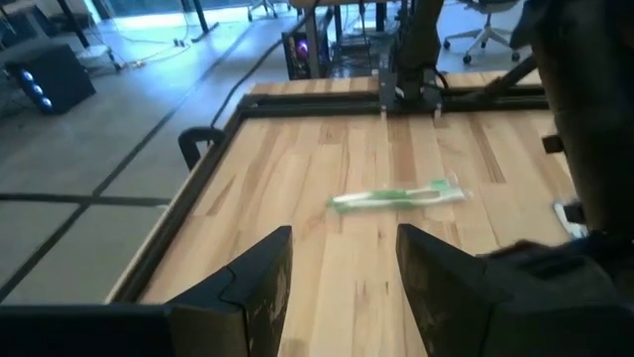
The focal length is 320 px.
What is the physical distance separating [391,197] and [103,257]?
1.685 m

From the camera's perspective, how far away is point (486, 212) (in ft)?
1.458

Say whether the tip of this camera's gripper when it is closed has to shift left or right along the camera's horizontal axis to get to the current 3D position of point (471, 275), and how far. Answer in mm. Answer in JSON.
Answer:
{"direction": "right", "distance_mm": 23}

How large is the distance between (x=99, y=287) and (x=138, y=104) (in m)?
2.068

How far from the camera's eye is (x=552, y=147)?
0.573 ft

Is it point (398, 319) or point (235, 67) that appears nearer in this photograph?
point (398, 319)

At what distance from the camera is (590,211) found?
0.158 metres

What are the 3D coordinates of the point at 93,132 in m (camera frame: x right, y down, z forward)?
(-1.904, -0.415, 2.681)

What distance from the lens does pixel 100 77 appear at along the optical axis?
12.066 feet

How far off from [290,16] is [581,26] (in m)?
5.119

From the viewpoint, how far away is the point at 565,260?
134mm

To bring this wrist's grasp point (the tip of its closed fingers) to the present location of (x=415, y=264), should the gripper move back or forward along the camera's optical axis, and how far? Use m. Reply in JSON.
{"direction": "back", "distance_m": 0.019}

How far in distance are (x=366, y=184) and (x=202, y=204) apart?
269mm

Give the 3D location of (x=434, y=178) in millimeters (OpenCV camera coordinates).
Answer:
(183, -4, 510)

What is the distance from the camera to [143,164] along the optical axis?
87.53 inches

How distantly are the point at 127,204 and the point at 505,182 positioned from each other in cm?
201.7

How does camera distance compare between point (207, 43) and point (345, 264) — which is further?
point (207, 43)

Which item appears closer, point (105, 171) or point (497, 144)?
point (497, 144)

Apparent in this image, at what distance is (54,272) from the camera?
1570 millimetres

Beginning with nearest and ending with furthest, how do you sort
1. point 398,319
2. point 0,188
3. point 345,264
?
point 398,319, point 345,264, point 0,188

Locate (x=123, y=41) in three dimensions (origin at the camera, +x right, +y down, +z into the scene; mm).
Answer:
(-2756, -1976, 4468)

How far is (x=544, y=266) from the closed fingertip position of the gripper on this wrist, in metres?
0.091

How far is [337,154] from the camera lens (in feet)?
1.934

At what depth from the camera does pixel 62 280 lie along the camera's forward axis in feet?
5.008

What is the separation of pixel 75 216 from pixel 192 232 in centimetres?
187.9

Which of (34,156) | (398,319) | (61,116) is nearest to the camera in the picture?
(398,319)

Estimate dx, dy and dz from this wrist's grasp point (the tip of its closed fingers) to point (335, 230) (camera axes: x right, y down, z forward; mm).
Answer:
(13, 50, 343)
